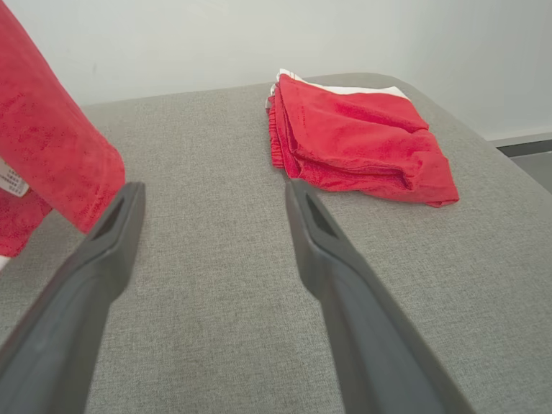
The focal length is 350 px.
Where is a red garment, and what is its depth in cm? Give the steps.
Pixel: (353, 141)
Opposite edges: (269, 124), (439, 150)
Apparent span = √((439 - 269)² + (150 - 124)²) = 172 px
Real span ≈ 15.1 cm
Depth = focal length × real span / apparent span = 350 × 15.1 / 172 = 30.7 cm
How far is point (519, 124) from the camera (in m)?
0.783
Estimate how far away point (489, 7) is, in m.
0.624
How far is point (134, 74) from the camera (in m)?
0.632
